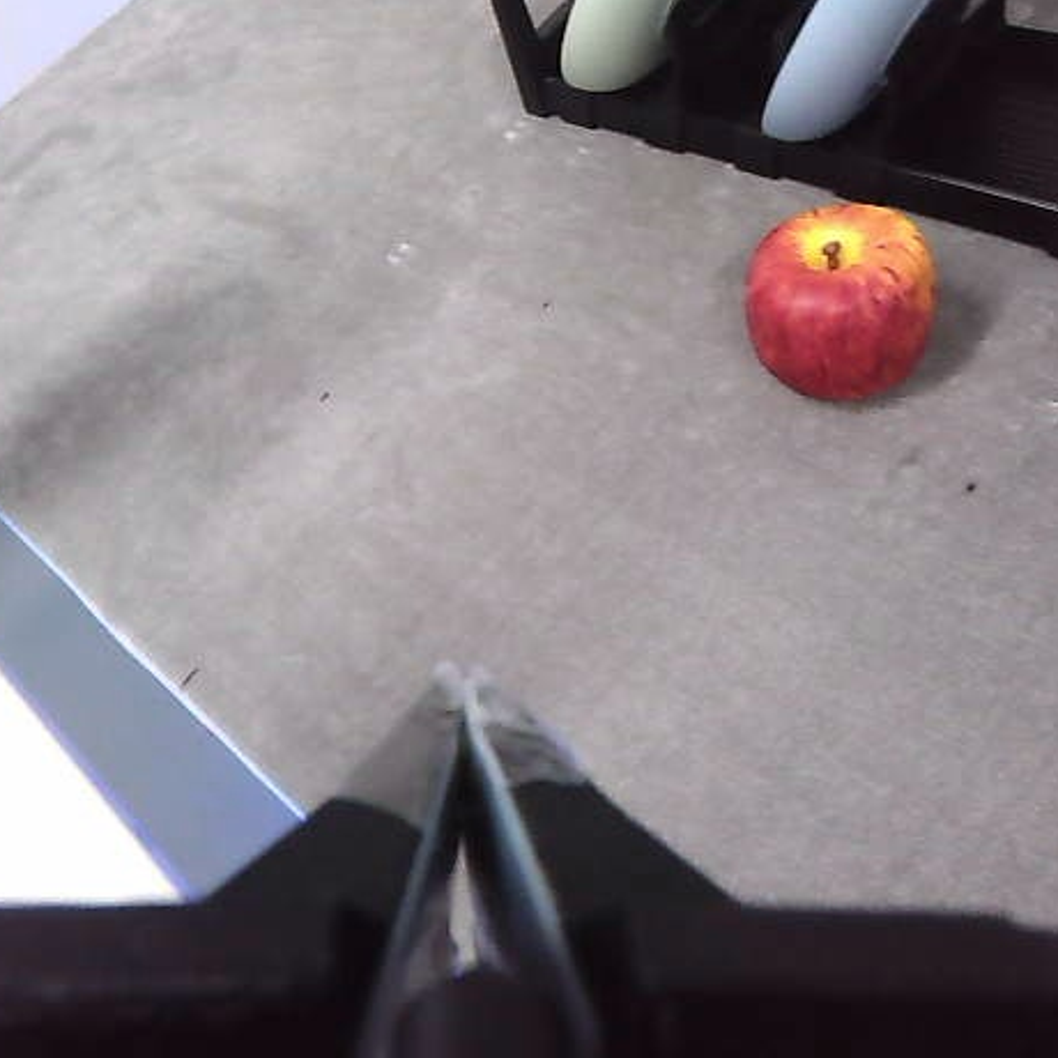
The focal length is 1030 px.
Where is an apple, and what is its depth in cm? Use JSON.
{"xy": [842, 277], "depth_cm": 38.6}
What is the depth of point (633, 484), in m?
0.44
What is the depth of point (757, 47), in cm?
54.0
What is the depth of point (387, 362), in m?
0.53
